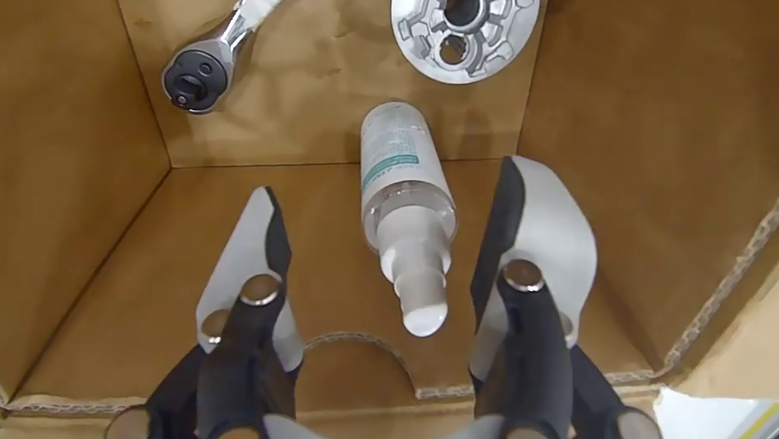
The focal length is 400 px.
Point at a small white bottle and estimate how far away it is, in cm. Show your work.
Position in the image: (405, 197)
Edge pixels: (365, 228), (454, 208)
Span in the image = sqrt((454 - 365)^2 + (228 - 208)^2) = 91 px
Actual span: about 3.5 cm
Distance = focal length * actual span / span in the image = 400 * 3.5 / 91 = 15.4 cm
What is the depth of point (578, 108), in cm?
18.1
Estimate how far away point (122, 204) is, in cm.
19.1
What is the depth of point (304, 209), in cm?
20.8
